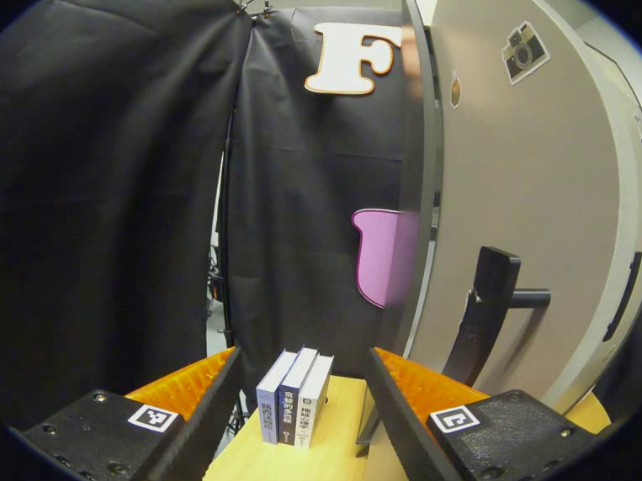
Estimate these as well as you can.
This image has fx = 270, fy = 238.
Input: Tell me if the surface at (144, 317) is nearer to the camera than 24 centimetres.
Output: No
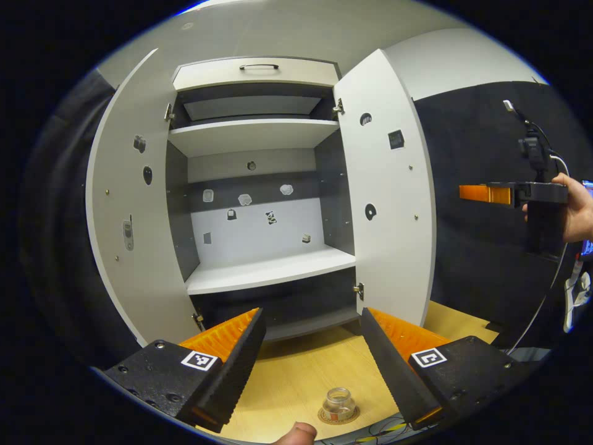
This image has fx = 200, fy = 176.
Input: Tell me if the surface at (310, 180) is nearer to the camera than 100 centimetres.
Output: Yes
